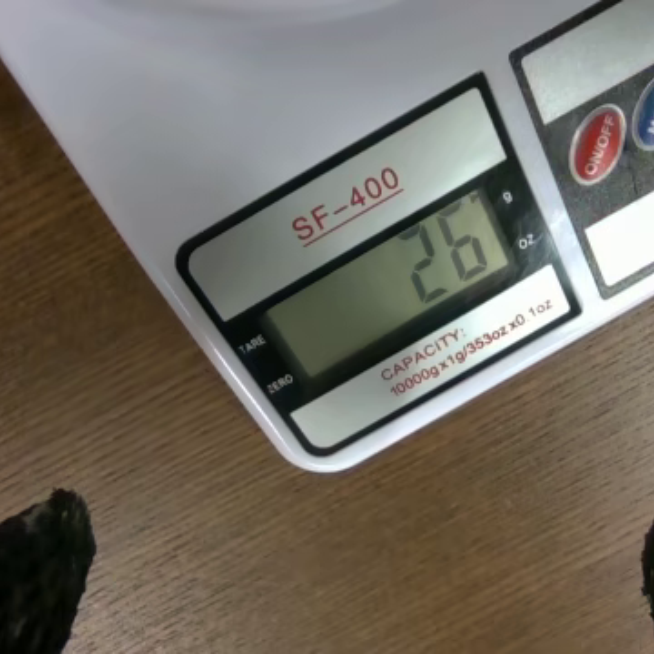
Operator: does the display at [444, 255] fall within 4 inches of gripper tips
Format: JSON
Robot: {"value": true}
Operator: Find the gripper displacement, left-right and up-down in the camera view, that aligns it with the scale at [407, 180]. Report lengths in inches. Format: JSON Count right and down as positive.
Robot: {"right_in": 0.2, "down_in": -1.9}
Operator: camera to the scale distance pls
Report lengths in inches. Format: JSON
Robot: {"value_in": 4.5}
